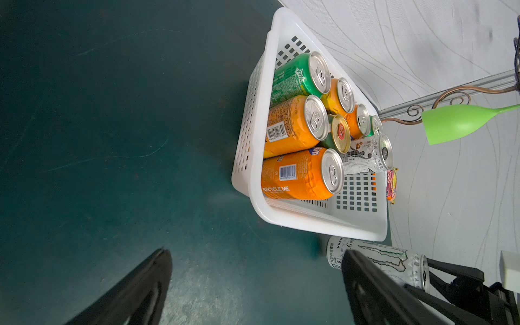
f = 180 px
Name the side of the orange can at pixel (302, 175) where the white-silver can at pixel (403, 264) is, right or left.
right
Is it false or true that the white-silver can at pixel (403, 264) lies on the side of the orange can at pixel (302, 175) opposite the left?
true
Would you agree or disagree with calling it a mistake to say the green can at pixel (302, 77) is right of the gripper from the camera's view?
disagree
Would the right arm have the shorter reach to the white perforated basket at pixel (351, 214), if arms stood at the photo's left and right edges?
yes
